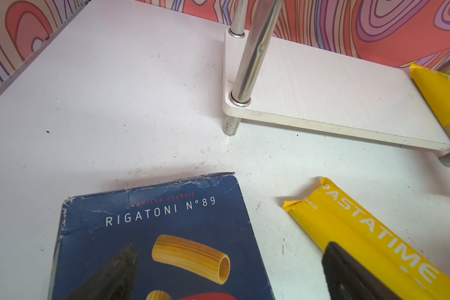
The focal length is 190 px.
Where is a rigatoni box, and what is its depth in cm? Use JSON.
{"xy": [202, 278], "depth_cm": 13.9}
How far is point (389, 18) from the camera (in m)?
0.514
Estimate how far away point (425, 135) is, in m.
0.304
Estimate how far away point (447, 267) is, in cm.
26.1
